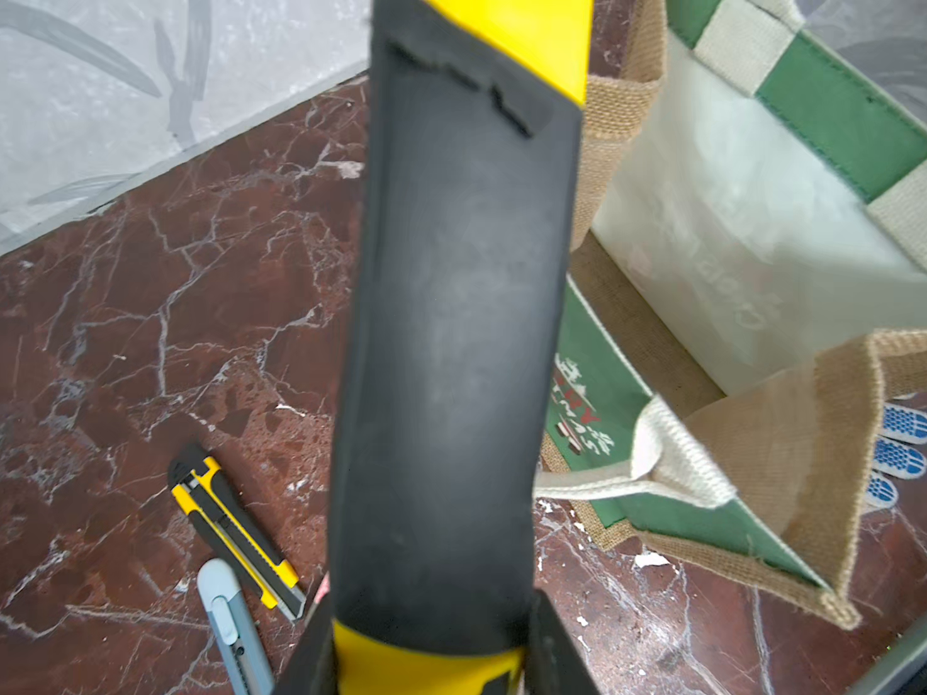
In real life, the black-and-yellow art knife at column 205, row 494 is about 158mm long.
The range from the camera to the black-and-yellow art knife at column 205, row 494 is 344mm.
